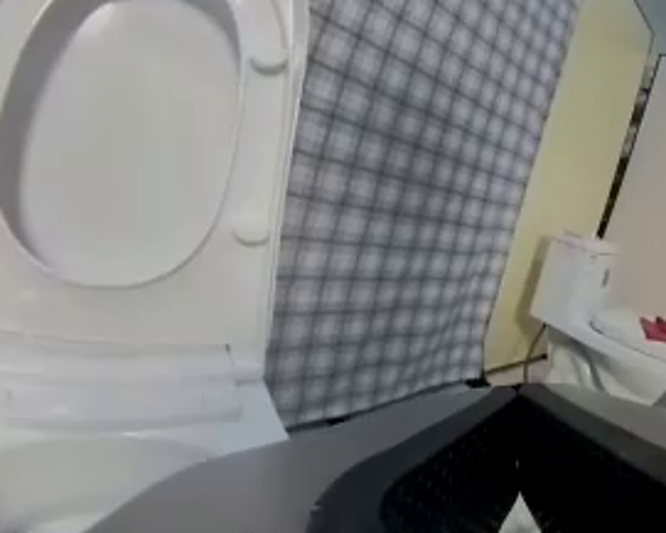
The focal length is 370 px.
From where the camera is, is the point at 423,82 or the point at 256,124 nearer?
the point at 256,124

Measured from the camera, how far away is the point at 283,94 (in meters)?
0.408

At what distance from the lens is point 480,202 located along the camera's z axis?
0.971 metres

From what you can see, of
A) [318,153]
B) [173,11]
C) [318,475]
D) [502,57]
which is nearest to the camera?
[318,475]

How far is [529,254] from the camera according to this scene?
119.0 centimetres

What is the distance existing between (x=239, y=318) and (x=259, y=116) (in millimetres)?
222

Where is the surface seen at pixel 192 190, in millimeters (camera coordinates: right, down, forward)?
(-152, -76, 416)

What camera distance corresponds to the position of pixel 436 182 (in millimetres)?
874

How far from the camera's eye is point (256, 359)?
46.7cm

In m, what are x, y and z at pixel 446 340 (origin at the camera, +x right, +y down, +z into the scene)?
(0.332, 0.236, 1.125)

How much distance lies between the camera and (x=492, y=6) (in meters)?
0.722

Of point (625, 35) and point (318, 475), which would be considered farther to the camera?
point (625, 35)

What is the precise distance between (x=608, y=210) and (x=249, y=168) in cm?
175.0

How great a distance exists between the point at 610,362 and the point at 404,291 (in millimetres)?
707

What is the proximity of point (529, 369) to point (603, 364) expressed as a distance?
16.24 inches

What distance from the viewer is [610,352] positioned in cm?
90.6

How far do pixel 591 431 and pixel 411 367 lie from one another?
1.064 metres

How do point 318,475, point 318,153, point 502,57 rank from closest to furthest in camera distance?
point 318,475
point 318,153
point 502,57

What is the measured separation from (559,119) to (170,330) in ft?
3.951

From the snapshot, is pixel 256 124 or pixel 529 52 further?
pixel 529 52

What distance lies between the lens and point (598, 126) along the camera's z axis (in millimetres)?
1123

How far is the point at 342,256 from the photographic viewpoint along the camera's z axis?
0.838m

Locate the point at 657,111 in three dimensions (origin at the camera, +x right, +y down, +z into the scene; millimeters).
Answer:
(1524, -730, 1208)
